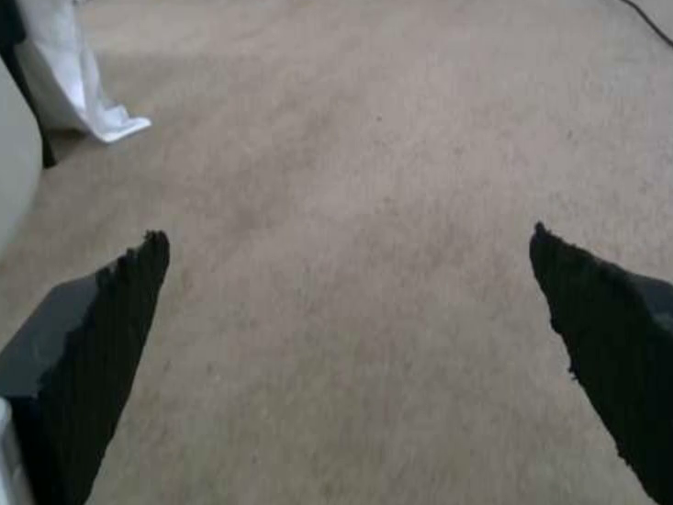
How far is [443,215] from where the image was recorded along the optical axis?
23.28 inches

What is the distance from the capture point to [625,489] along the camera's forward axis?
327 mm

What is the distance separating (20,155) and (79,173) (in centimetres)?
70.9

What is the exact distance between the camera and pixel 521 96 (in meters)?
0.811

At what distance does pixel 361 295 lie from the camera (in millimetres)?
506

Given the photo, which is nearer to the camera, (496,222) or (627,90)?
(496,222)

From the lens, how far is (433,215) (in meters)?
0.594

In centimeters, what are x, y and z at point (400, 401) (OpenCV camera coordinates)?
(5.7, 10.0, 40.2)

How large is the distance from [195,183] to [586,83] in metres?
0.702

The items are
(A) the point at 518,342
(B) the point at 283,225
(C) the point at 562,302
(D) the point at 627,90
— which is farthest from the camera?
(D) the point at 627,90

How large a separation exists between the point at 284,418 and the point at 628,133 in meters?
0.592

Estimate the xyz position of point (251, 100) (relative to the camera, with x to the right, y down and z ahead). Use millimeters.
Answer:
(-193, -257, 999)

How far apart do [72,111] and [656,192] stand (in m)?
1.047

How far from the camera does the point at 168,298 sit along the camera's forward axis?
0.544m

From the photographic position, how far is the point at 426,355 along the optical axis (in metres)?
0.434

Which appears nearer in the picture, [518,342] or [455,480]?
[455,480]

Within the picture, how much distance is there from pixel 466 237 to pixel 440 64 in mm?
522

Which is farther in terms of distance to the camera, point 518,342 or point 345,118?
point 345,118

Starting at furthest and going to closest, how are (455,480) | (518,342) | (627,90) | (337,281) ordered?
(627,90)
(337,281)
(518,342)
(455,480)

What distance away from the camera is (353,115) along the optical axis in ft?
2.821

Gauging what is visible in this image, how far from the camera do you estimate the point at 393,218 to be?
60.3cm

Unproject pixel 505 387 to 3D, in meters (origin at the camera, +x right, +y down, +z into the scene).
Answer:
(0.148, 0.089, 0.399)

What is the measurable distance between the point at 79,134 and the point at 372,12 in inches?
34.33
